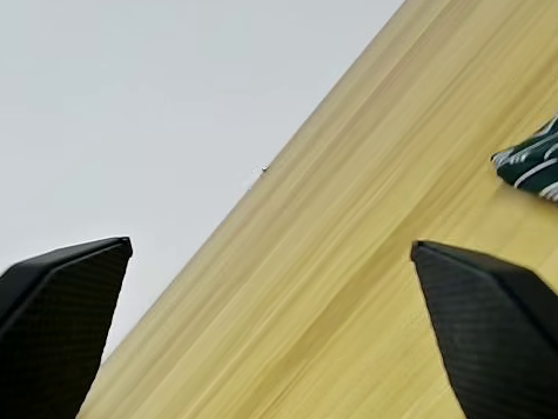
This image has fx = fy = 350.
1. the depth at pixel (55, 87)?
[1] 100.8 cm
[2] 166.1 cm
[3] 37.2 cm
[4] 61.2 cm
4
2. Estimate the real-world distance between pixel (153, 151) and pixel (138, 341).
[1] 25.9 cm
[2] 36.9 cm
2
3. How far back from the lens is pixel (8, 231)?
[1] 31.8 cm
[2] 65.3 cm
2
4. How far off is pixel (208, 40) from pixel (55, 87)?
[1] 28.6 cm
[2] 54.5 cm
1
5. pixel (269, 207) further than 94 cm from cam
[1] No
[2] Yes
1
